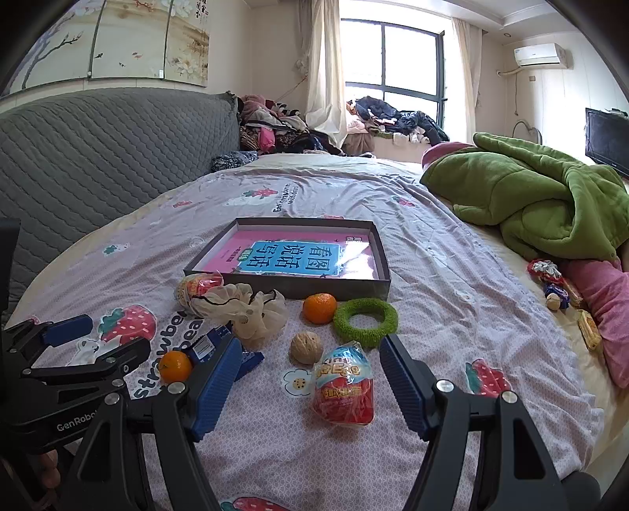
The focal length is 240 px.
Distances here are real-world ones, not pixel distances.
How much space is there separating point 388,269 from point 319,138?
2163mm

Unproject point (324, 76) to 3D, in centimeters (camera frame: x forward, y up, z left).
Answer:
(207.9, 226.5, -13.7)

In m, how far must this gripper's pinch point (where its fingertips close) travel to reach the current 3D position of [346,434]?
0.109

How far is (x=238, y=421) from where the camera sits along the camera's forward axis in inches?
6.88

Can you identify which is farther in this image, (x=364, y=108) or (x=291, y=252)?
(x=364, y=108)

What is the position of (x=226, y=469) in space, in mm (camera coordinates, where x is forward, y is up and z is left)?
(134, -155, 68)

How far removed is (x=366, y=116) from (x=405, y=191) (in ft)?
7.135

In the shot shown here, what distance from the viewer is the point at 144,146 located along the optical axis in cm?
66.1

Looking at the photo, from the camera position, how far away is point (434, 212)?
582 millimetres

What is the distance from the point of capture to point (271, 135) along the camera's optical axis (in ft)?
5.862

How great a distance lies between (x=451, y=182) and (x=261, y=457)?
2.826ft

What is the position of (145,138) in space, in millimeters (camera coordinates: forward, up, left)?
(657, 521, 651)

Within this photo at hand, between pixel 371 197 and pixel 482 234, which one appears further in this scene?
pixel 371 197

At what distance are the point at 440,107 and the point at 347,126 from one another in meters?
1.519

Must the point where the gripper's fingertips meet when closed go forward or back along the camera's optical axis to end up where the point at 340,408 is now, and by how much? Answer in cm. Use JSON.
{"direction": "forward", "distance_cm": 3.1}

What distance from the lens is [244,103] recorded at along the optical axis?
5.726 feet

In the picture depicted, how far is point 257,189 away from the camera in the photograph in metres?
0.810

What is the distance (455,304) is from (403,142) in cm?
266.1

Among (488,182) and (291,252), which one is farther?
(488,182)

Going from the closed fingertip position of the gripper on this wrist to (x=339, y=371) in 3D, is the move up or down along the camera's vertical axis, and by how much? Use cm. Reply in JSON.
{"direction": "down", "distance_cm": 4.0}

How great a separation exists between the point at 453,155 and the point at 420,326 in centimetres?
71.3

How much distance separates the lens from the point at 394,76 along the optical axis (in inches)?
89.50

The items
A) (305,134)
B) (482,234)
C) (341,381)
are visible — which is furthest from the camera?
(305,134)

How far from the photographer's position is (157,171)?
757 millimetres

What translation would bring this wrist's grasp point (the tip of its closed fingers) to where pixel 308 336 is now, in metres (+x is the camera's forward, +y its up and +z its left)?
(0.105, -0.027, 0.006)

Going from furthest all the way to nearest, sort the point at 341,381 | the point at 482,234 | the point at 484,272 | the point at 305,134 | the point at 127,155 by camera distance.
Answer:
the point at 305,134
the point at 127,155
the point at 482,234
the point at 484,272
the point at 341,381

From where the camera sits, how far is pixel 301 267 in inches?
15.37
